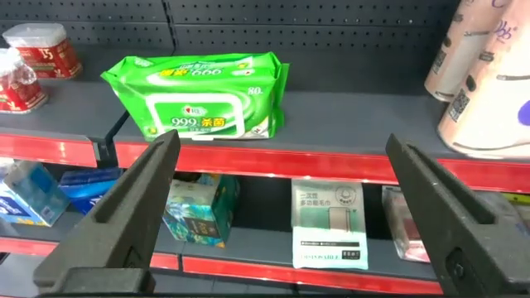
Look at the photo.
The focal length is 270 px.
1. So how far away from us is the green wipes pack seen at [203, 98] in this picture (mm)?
310 mm
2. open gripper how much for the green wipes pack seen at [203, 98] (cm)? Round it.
10 cm
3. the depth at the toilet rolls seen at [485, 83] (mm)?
288 mm
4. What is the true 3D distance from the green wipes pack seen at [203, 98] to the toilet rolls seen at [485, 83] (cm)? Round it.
30 cm
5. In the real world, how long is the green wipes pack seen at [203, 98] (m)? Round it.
0.20 m
